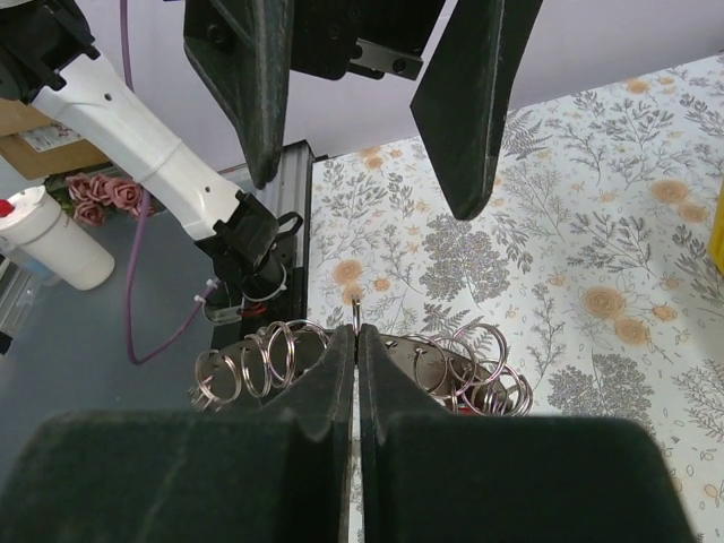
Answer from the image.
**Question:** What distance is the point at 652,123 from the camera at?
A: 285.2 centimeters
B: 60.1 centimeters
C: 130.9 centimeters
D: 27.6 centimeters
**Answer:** B

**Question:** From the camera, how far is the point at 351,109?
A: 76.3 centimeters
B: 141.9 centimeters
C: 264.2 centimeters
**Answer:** A

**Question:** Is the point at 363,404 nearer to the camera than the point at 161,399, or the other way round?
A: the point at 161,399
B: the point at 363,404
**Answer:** B

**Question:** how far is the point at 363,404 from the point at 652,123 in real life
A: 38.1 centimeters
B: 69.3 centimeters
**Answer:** B

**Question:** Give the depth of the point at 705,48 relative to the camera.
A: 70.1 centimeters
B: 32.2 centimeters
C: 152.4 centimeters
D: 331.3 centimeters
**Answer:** A

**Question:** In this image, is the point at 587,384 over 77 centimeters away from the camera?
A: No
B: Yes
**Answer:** A

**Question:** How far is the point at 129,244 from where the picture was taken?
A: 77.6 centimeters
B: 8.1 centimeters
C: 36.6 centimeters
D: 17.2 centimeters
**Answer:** A

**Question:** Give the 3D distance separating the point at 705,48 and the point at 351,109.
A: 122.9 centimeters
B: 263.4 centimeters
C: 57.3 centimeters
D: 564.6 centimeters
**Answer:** C

